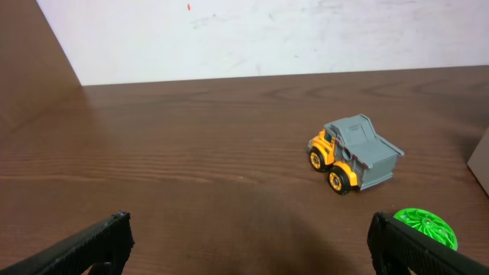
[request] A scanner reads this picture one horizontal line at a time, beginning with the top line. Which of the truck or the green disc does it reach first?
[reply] The truck.
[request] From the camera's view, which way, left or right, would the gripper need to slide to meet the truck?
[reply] Right.
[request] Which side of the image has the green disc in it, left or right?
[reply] Right.
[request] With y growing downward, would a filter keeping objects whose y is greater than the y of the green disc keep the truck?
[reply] No.
